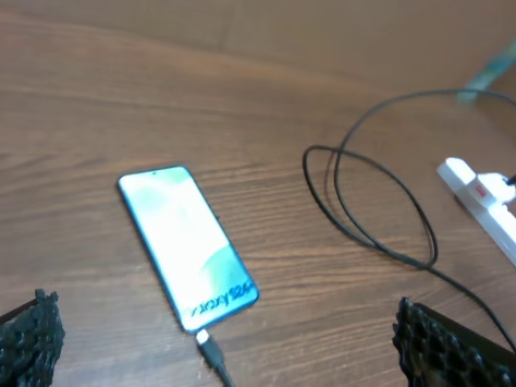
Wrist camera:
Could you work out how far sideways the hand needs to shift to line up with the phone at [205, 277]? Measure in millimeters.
Roughly 22 mm to the left.
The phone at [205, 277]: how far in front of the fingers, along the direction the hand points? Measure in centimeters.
That'd be 16.6 cm.
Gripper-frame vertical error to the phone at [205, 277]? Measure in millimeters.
Go 125 mm down.
